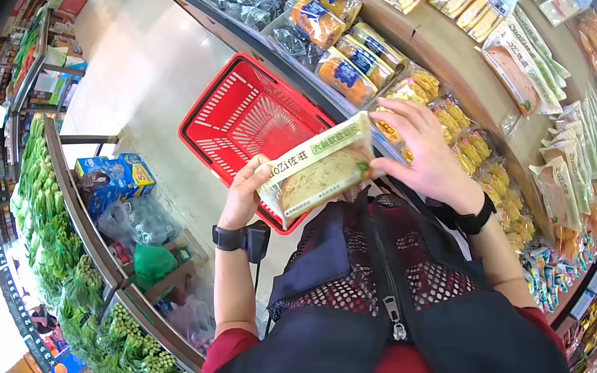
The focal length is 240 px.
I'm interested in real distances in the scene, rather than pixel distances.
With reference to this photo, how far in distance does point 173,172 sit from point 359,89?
159.0 cm

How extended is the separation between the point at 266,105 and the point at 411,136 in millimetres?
727

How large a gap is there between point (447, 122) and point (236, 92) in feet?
2.14

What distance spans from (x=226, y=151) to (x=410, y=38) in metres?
0.66

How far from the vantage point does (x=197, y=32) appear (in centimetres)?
137.8

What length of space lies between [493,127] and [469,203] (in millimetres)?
257

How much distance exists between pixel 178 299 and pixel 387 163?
1588 mm

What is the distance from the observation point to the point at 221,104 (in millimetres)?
723

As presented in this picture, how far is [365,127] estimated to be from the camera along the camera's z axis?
0.34 m

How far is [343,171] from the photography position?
338 mm

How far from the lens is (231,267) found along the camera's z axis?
354 mm

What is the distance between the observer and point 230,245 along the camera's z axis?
358mm

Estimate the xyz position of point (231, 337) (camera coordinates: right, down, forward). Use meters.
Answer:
(-0.093, 0.199, 0.257)

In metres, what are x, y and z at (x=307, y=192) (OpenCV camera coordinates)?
(0.013, 0.008, 0.340)

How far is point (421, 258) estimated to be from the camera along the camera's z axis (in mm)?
208

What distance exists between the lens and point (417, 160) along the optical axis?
0.795ft

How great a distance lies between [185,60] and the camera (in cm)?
143.8

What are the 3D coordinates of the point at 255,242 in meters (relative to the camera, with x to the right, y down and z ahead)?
(-0.069, 0.087, 0.357)
